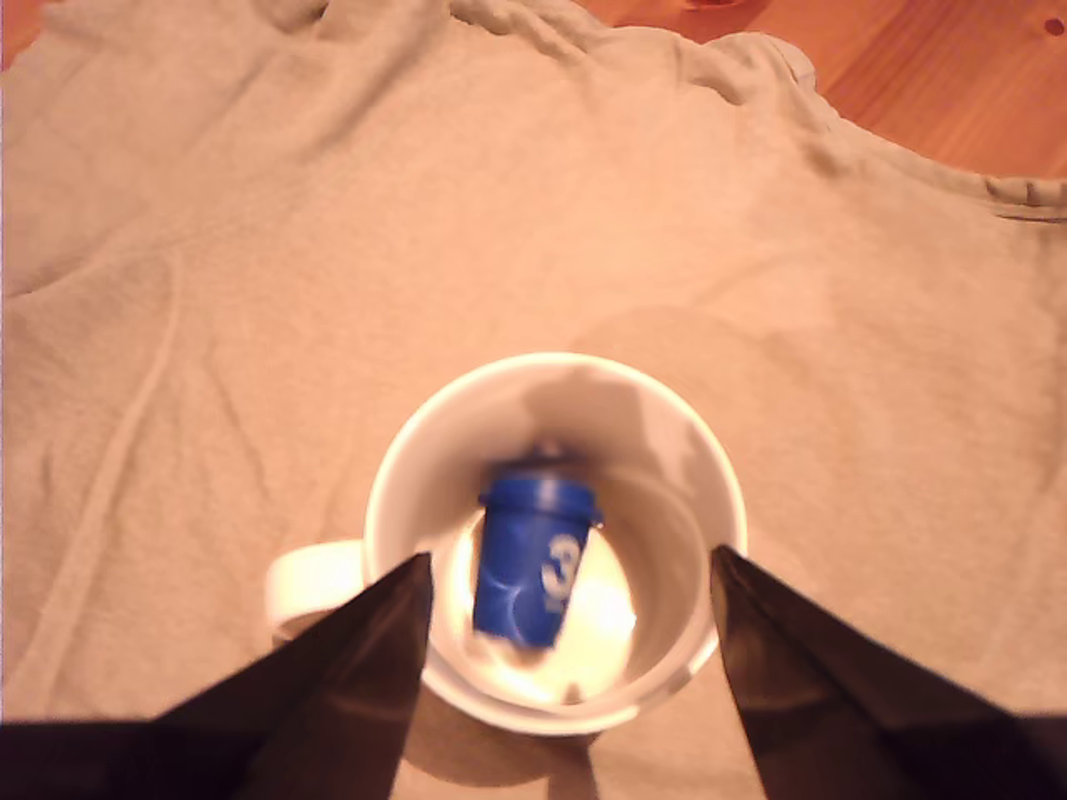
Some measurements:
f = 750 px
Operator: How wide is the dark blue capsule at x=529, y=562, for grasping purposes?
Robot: The real width of the dark blue capsule at x=529, y=562 is roughly 0.025 metres.
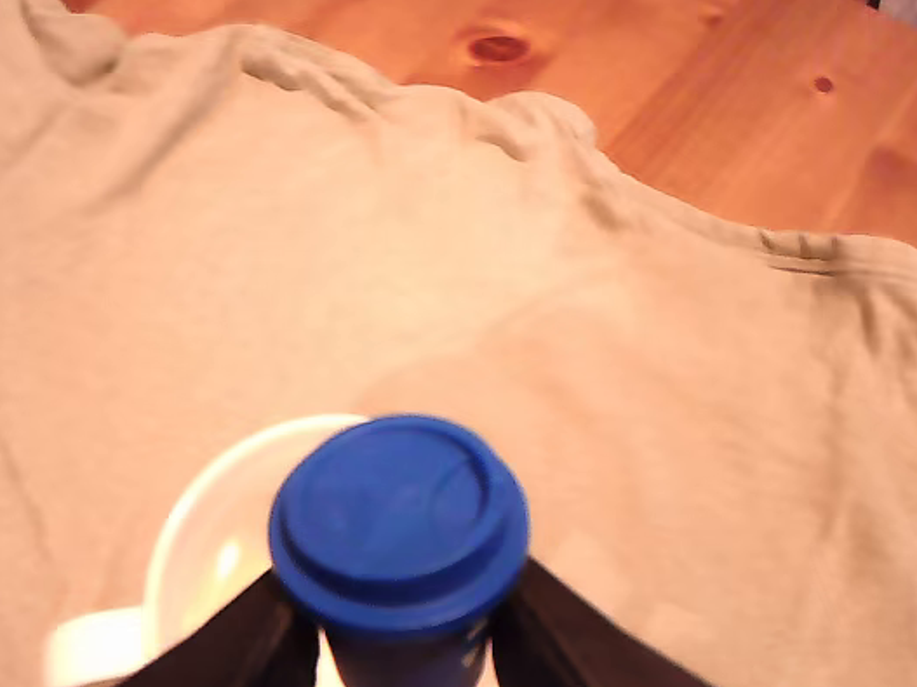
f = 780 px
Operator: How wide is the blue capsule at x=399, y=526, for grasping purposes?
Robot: The real width of the blue capsule at x=399, y=526 is roughly 0.032 metres.
